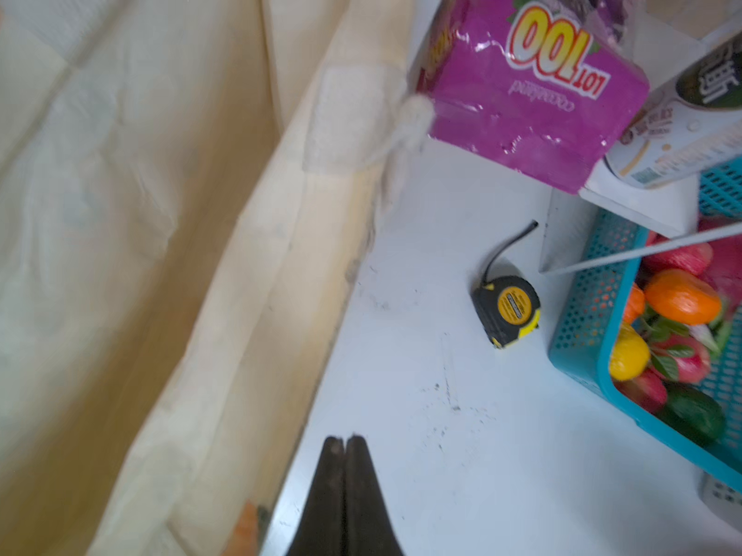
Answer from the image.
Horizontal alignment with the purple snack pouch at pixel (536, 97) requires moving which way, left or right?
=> Right.
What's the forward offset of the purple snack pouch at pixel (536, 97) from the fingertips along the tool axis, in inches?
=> 6.1 in.
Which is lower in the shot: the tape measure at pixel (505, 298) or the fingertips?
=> The fingertips.
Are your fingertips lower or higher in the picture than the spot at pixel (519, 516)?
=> Higher.
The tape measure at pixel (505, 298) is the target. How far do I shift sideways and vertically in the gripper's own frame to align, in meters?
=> 0.195 m to the right / 0.099 m down.
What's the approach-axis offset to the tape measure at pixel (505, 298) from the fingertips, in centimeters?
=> 25.6 cm.
